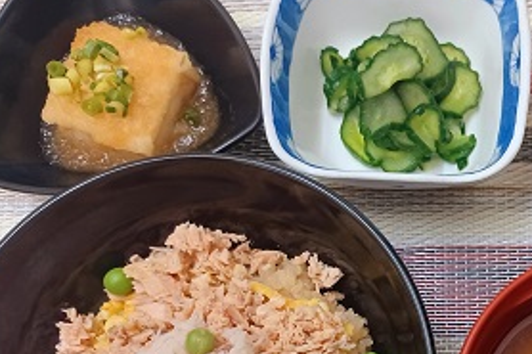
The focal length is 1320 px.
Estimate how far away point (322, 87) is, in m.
0.561
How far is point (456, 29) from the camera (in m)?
0.563
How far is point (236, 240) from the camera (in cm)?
50.7
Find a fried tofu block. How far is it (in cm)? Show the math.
Location: (146, 102)
Opposite edges: (48, 123), (192, 66)
Apparent size = sqrt((192 - 48)**2 + (123 - 66)**2) = 155 px
Physical size ~ 6.3 cm
Distance from the camera = focal length * physical size / apparent size = 1320 * 6.3 / 155 = 53.7 cm
